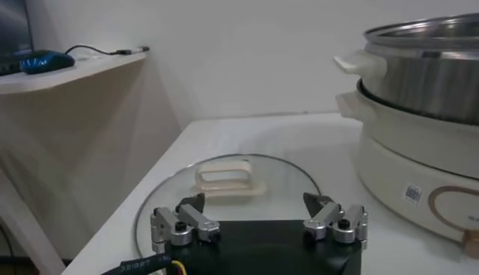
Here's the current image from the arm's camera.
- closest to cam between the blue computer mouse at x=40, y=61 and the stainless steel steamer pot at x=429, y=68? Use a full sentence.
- For the blue computer mouse at x=40, y=61 versus the stainless steel steamer pot at x=429, y=68, closer to the camera is the stainless steel steamer pot.
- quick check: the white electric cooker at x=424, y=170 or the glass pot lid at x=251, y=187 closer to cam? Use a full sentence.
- Between the white electric cooker at x=424, y=170 and the glass pot lid at x=251, y=187, the one that comes first in depth is the white electric cooker.
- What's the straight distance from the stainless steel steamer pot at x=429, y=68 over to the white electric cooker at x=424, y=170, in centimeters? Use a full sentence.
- A string stretched from the stainless steel steamer pot at x=429, y=68 to the white electric cooker at x=424, y=170 would measure 10.9 cm.
